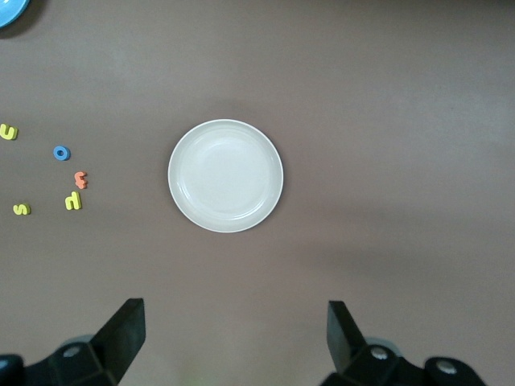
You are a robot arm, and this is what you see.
> Relative to the hand, does the beige plate at (225, 176) fall on the left or right?
left
> Determine if the end effector, advanced 100 cm along its pointing direction, would still be short of the beige plate at (225, 176). Return a boolean.
false
